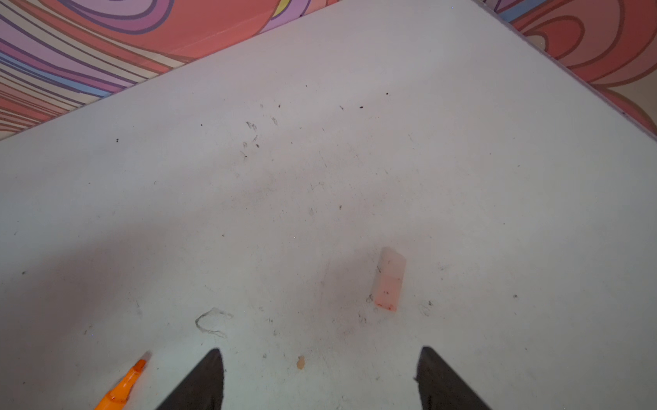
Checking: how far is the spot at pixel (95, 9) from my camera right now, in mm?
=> Around 316 millimetres.
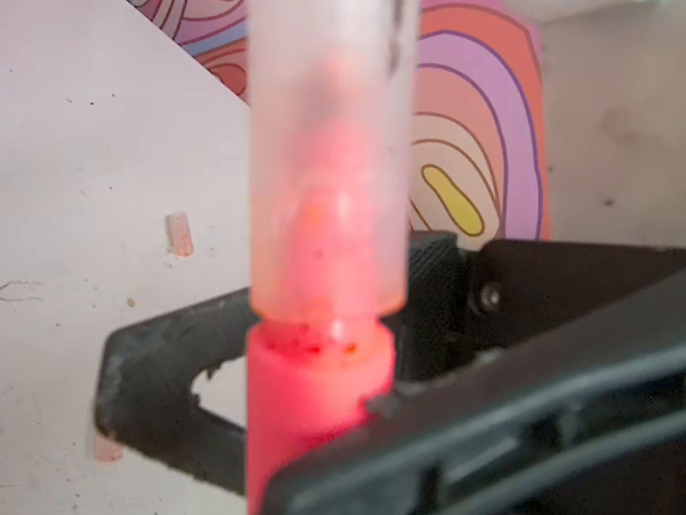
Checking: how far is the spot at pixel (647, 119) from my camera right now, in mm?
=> Around 118 millimetres.
